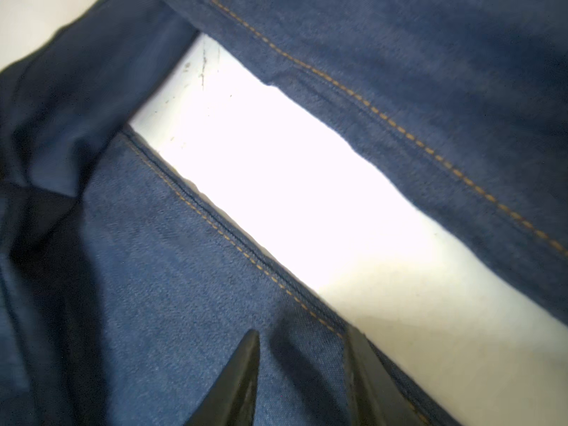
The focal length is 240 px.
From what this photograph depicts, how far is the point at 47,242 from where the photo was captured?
6.61 inches

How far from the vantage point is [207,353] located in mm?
114

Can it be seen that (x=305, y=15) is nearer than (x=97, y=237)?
Yes

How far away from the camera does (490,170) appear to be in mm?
76

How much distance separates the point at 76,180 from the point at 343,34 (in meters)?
0.179

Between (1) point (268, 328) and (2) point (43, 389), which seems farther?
(2) point (43, 389)

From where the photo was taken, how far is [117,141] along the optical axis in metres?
0.161

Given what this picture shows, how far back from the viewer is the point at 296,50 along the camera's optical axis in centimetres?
11.4

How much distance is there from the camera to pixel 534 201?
71 mm

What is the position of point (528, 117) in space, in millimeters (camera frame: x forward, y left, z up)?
(74, -83, 30)

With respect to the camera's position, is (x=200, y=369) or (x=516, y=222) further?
(x=200, y=369)

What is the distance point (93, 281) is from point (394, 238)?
16.6 cm

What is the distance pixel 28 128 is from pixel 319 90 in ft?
0.596

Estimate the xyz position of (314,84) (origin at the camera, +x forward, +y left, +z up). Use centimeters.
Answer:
(10.8, -1.5, 5.6)

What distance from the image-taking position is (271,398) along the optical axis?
0.102 metres

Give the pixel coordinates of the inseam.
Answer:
(244, 251)

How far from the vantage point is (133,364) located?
0.129 m

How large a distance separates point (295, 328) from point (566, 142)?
114 mm
